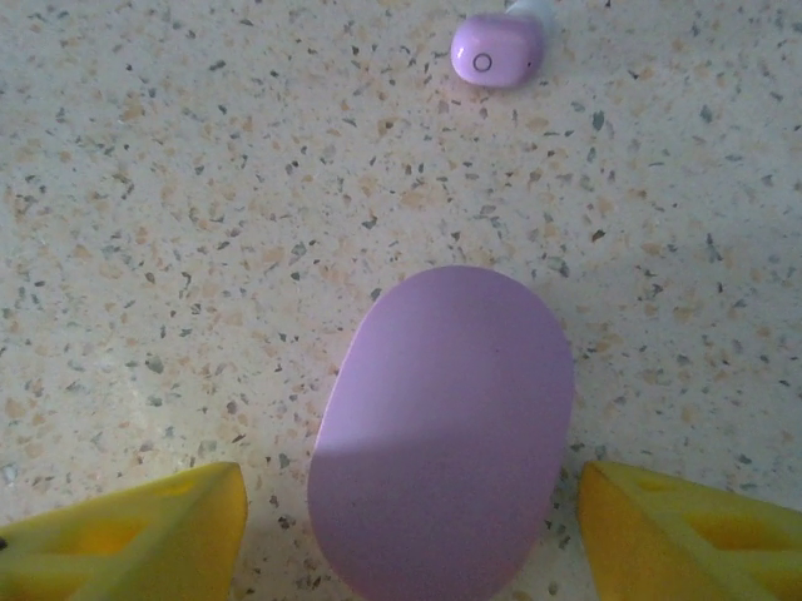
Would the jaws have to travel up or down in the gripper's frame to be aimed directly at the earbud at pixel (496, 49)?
up
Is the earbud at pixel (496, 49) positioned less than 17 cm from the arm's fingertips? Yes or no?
yes
